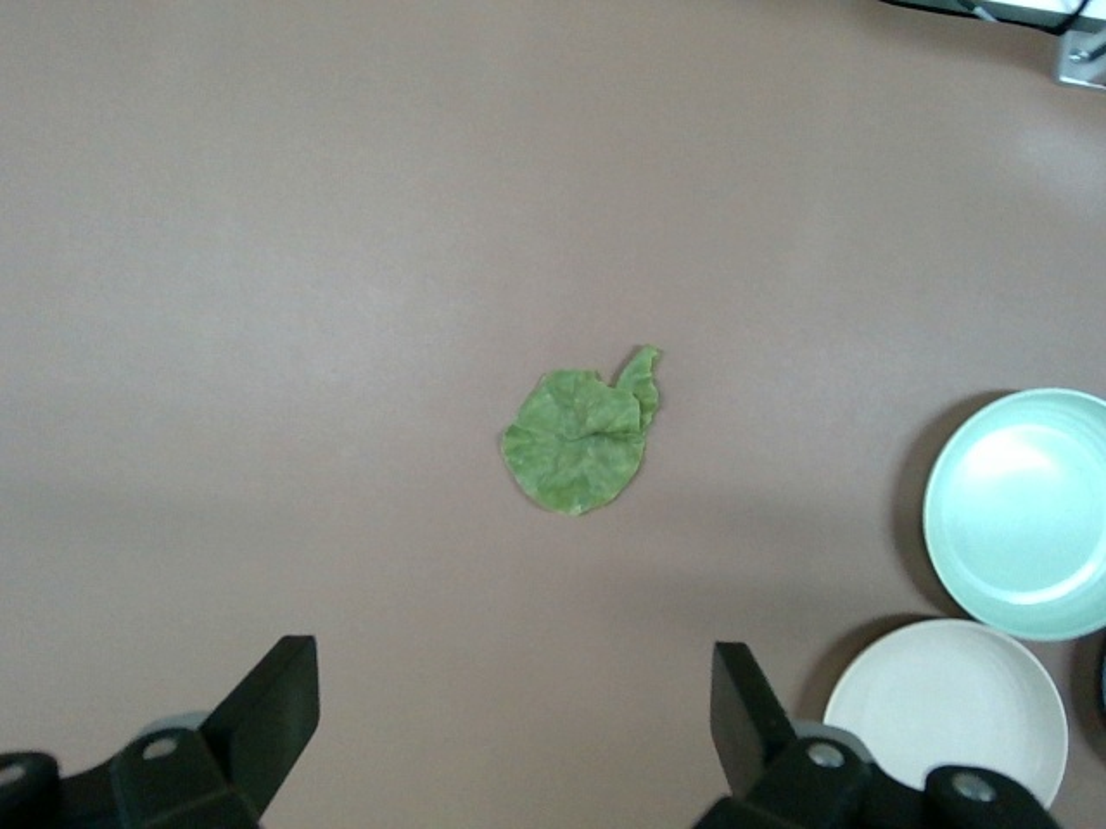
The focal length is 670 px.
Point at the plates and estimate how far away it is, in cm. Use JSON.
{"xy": [1023, 518], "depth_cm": 54.4}
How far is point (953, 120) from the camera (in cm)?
54.0
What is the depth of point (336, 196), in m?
0.523
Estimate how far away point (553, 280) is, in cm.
53.1
